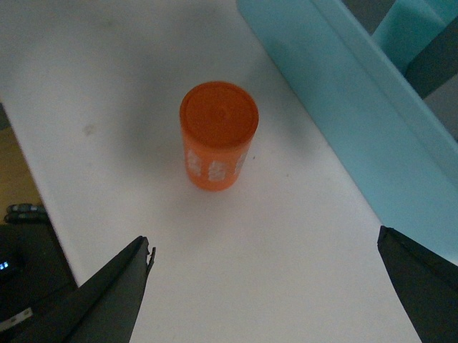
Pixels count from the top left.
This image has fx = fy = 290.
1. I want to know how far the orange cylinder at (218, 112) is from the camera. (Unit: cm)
Close to 16.7 cm.
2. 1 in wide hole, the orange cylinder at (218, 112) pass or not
No.
